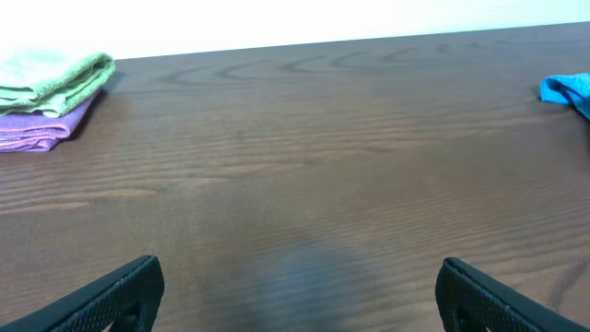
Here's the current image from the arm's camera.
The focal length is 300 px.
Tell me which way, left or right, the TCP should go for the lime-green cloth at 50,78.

left

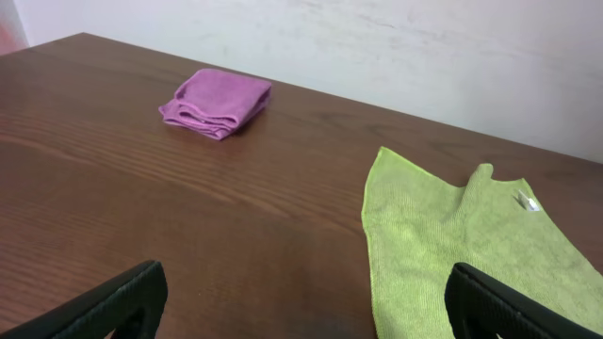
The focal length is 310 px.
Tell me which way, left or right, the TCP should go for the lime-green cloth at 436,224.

right

